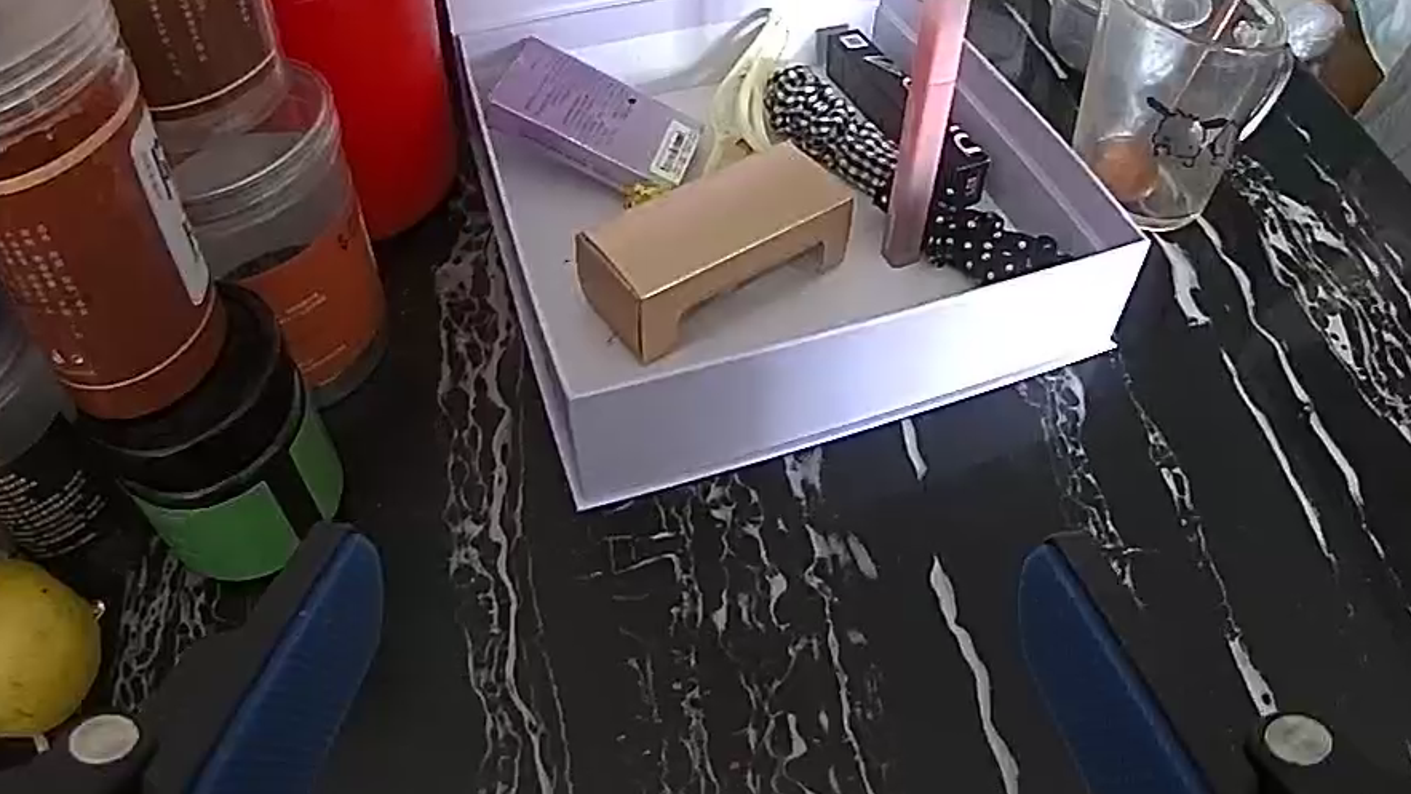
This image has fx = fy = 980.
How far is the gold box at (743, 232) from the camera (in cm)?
38.5
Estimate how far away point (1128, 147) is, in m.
0.398
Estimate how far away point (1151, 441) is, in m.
0.343
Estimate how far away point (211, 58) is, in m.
0.272
